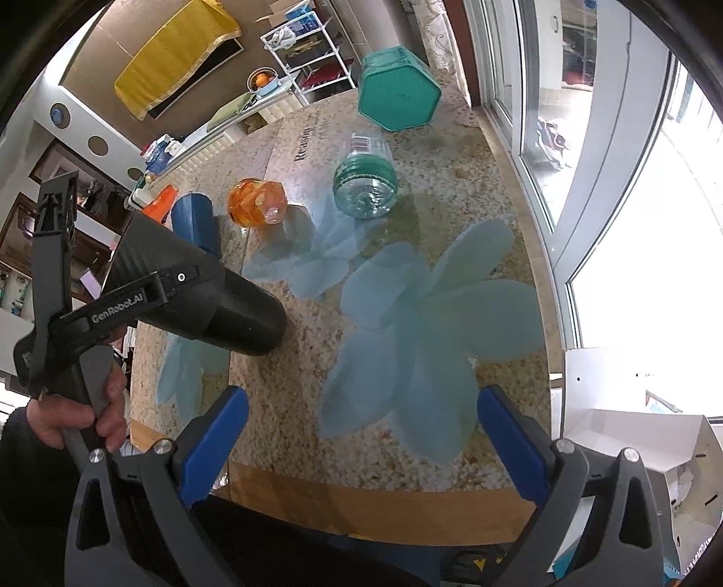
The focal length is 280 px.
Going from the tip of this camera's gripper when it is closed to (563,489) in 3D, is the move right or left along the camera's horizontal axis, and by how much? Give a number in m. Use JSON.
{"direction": "right", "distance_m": 0.052}

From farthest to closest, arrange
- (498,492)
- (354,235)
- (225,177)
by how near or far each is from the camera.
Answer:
(225,177) > (354,235) > (498,492)

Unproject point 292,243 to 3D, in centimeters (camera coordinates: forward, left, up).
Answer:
(30.0, 8.0, 7.1)

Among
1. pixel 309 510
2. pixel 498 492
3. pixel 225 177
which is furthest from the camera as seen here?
pixel 225 177

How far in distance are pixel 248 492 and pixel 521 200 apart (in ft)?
4.05

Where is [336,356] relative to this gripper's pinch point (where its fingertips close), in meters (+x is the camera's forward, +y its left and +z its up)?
(0.110, 0.024, -0.007)

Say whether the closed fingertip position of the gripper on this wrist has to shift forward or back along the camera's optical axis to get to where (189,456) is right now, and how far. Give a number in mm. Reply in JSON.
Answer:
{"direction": "back", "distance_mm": 67}

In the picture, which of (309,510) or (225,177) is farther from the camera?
(225,177)

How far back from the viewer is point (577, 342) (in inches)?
26.03

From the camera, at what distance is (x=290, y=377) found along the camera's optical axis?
0.25m

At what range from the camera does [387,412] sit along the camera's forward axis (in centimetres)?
21.0

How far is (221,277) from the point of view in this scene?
0.19 meters

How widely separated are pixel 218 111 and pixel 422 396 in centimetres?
212.3

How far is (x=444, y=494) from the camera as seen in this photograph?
0.17 meters

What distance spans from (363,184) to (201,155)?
2.02m

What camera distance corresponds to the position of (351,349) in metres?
0.24

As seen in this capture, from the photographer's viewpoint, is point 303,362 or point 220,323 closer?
point 220,323

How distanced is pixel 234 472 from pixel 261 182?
32.6 cm

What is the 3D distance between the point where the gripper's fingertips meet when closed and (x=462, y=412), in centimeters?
10.5

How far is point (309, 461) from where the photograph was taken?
0.22m

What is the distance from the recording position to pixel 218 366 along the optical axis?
0.941ft

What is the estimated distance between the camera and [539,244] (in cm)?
87.5

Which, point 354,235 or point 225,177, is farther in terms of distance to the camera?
point 225,177

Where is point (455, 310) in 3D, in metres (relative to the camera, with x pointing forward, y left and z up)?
(0.216, -0.074, -0.003)

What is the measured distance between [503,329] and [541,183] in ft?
3.50

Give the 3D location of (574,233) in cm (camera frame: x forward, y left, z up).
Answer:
(57.1, -56.7, 19.7)

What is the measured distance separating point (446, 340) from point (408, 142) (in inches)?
9.34
